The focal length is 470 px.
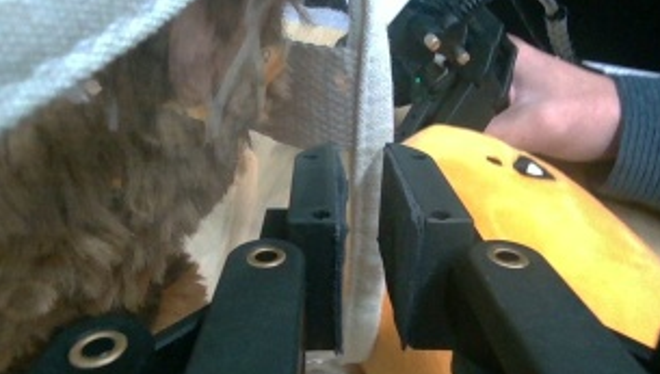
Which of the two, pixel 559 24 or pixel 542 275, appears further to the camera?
pixel 559 24

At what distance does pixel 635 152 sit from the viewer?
0.237 m

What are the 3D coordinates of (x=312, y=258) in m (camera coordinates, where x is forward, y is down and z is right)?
(0.079, 0.012, -0.003)

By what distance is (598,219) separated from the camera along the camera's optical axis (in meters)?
0.133

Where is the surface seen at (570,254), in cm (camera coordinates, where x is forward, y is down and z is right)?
(11.6, 1.6, 5.8)

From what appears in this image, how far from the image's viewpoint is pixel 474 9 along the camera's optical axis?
0.656 ft

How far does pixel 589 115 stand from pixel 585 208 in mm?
124

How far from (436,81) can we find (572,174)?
0.108 metres

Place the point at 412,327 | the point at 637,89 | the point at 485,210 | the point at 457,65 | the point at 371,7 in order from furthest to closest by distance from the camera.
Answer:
the point at 637,89, the point at 457,65, the point at 485,210, the point at 371,7, the point at 412,327

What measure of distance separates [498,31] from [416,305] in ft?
0.568

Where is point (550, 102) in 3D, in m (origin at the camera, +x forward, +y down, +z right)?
(0.234, -0.042, 0.109)

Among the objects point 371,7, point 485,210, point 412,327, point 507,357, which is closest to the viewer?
point 507,357

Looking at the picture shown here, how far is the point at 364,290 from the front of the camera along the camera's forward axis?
109 millimetres

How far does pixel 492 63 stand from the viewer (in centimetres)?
21.5

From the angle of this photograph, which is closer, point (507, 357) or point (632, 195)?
point (507, 357)

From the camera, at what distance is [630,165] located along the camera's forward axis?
0.239 metres

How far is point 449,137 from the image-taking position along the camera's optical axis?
17.0 centimetres

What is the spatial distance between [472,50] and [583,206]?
0.341 ft

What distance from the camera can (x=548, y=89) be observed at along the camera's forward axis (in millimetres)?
237

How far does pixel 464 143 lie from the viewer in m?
0.166

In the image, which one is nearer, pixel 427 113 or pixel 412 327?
pixel 412 327

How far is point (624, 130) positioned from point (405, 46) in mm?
118
